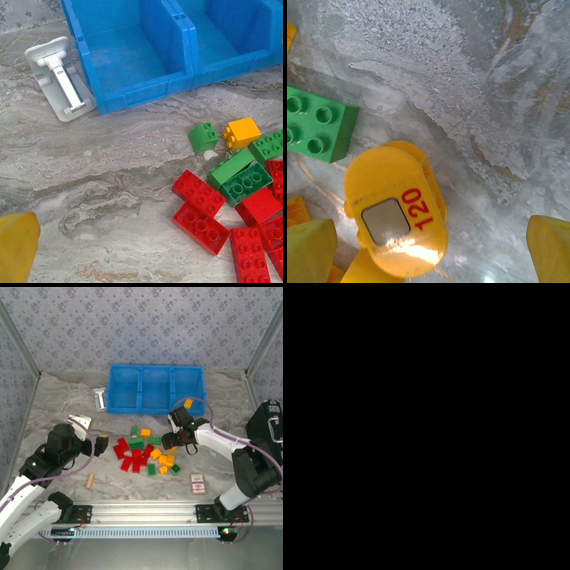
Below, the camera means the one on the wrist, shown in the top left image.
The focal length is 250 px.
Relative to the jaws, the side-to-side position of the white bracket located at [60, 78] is 0.148 m left.
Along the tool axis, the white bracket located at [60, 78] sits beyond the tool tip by 0.293 m.
